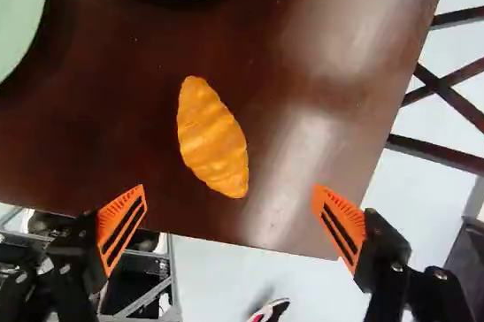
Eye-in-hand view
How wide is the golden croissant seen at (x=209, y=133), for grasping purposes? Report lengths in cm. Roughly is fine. 6 cm
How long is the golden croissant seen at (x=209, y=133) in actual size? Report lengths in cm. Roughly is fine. 12 cm
